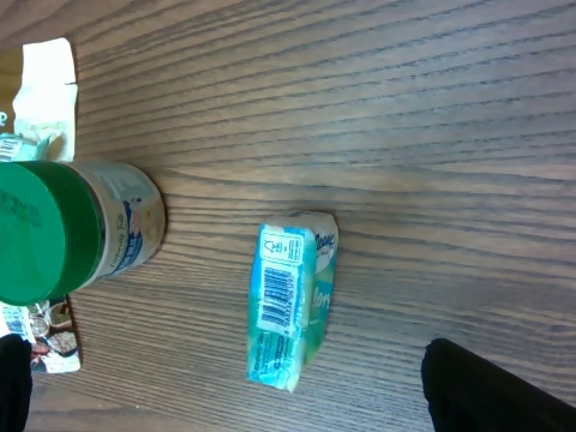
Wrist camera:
fingertips to the small teal pack at (291, 299), forward component along the tool axis only? Tell me briefly.
Still 0.063 metres.
In which direction and by how much should the end effector translate sideways to align with the small teal pack at (291, 299)? Tell me briefly.
About 0.023 metres to the right, I think.
